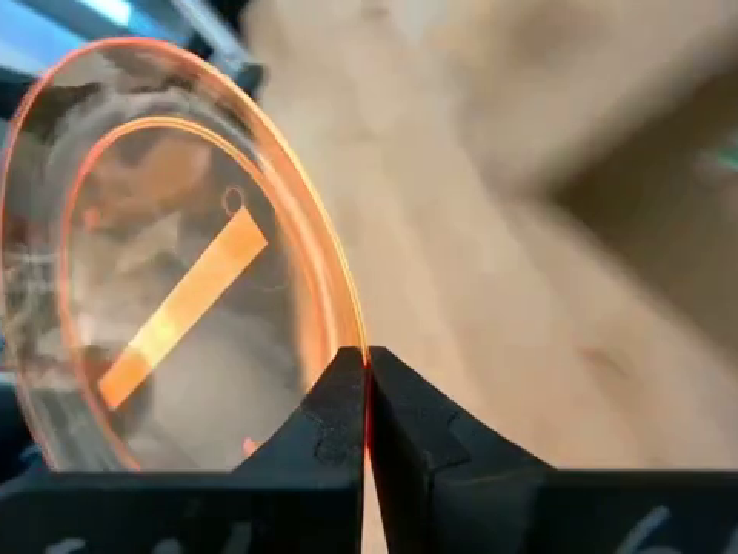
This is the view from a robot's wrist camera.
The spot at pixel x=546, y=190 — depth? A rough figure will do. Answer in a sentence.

The spot at pixel x=546, y=190 appears at a camera distance of 226 millimeters.

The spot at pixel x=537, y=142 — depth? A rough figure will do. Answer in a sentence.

The spot at pixel x=537, y=142 appears at a camera distance of 237 millimeters.

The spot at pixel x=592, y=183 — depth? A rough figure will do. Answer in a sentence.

The spot at pixel x=592, y=183 appears at a camera distance of 208 millimeters.

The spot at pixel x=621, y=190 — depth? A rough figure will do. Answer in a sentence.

The spot at pixel x=621, y=190 appears at a camera distance of 198 millimeters.

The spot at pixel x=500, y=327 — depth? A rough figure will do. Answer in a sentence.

The spot at pixel x=500, y=327 appears at a camera distance of 219 millimeters.

